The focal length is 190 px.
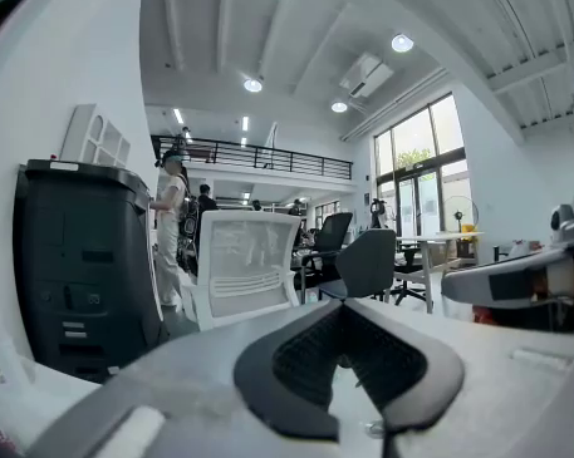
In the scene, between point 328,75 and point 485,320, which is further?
point 328,75

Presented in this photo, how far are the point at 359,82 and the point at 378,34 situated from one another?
1197mm

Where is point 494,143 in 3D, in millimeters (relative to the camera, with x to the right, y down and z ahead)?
(3588, -1426, 1849)

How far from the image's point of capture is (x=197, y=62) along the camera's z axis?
4.07 meters

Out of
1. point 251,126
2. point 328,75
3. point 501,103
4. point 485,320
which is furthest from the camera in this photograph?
point 251,126

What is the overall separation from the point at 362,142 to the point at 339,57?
264.7 cm

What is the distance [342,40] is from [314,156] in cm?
330.3

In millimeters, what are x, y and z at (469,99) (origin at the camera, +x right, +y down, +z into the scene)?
(3449, -2495, 2049)

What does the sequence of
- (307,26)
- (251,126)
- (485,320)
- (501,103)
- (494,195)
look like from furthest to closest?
(251,126) > (307,26) > (494,195) > (501,103) > (485,320)

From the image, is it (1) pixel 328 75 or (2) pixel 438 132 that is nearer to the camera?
(2) pixel 438 132

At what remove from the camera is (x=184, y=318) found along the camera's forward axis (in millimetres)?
1665

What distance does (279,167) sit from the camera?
18.178 feet

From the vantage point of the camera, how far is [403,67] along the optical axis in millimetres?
3006

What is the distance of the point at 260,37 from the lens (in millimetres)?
3308

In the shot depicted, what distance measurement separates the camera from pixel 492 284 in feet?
0.26

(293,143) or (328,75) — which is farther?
(293,143)

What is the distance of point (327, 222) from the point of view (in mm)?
1750

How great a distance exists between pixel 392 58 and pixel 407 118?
5.407 feet

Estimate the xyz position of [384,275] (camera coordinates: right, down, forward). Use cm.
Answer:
(57.1, 29.7, 103.3)

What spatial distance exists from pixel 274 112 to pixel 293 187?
2.38m

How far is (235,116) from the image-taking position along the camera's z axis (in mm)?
5148

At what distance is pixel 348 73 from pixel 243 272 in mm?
4970

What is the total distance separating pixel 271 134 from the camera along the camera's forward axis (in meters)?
5.48
